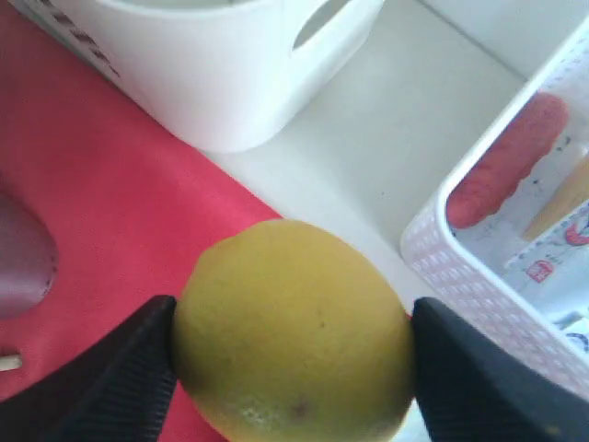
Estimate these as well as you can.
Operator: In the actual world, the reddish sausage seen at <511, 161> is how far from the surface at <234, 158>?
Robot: The direct distance between the reddish sausage seen at <511, 161> and the surface at <234, 158> works out to 15.4 cm.
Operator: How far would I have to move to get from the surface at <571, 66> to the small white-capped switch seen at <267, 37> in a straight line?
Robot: The camera can't see the small white-capped switch from here.
